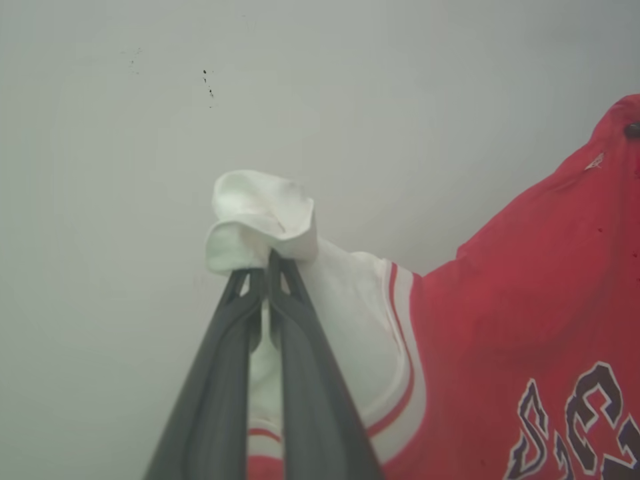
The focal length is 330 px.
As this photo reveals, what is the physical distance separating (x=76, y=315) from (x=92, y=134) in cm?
25.1

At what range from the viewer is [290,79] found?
0.443 meters

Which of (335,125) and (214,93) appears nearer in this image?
(214,93)

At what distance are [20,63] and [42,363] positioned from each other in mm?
401

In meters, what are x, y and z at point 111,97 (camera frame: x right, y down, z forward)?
(-0.262, -0.180, 0.370)

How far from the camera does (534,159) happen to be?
0.633 metres

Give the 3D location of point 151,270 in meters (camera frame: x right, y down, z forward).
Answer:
(-0.239, 0.044, 0.439)

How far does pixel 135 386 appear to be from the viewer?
0.468 meters

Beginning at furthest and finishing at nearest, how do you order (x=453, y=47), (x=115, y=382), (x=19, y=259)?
(x=453, y=47)
(x=115, y=382)
(x=19, y=259)

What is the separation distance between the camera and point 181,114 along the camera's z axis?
40.5cm

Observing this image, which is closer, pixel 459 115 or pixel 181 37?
pixel 181 37

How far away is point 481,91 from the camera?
56.3 cm

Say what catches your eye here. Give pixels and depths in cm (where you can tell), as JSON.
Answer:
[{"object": "plain pale wall", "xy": [18, 199], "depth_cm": 36.0}, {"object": "garment", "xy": [551, 301]}]

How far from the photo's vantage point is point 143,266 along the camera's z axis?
435mm

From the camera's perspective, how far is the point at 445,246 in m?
0.607

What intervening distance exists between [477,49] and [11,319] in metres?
0.805

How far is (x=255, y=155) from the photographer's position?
0.454 meters

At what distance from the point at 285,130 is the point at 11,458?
652mm
